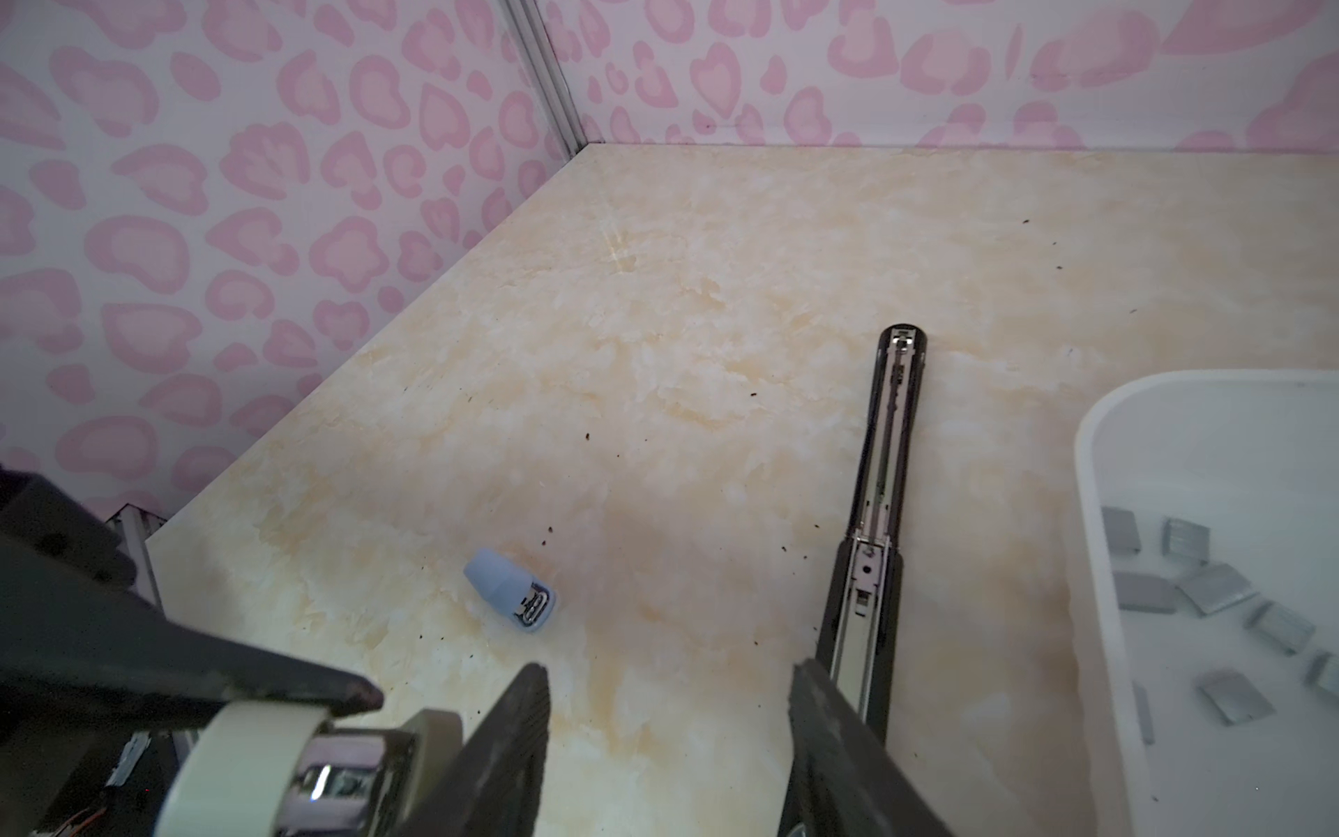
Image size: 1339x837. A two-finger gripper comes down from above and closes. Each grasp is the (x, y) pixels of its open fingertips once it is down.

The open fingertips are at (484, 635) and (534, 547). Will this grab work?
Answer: Yes

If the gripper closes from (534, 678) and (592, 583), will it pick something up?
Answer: No

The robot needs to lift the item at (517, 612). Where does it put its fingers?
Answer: [[485, 621], [536, 556]]

